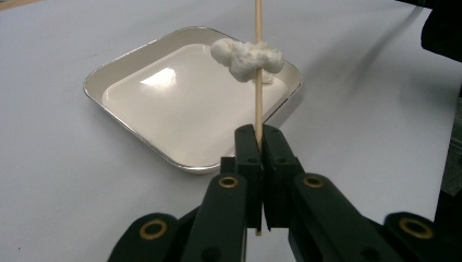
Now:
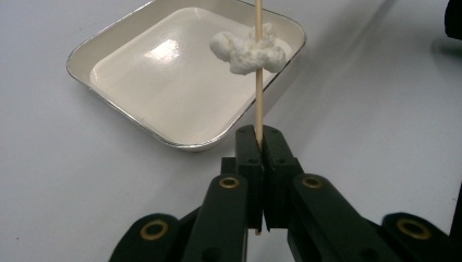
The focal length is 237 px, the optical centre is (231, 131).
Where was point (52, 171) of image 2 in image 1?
[59, 184]
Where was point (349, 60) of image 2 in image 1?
[338, 101]
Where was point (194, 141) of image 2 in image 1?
[197, 164]
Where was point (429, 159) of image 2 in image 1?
[408, 194]
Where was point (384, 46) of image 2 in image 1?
[368, 91]
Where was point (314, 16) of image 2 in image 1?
[308, 61]
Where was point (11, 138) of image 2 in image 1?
[21, 149]
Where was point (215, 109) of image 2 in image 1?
[218, 136]
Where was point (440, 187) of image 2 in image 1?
hidden
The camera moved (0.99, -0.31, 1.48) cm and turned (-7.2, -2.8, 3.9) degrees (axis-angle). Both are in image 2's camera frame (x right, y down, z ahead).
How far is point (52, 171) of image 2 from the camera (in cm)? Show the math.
Same point in image 1: (59, 184)
Lens distortion: small
Without the rotation = (59, 184) rotated by (7.2, 2.8, -3.9) degrees = (82, 163)
Disparity in x = 82 - 52 = 30 px
Pixels from centre = 82 - 231 = -149 px
Depth = (focal length · move right - pixels from centre · move ahead) / disparity = (237 · 0.99 - (-149) · 1.48) / 30 = (234.63 - (-220.52)) / 30 = 455.15 / 30 = 15.2 cm
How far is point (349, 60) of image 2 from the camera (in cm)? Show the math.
Same point in image 1: (338, 101)
Lens distortion: small
Without the rotation = (338, 101) rotated by (7.2, 2.8, -3.9) degrees = (352, 61)
Disparity in x = 352 - 349 = 3 px, too small to triangulate
Depth ≈ 19.8 cm
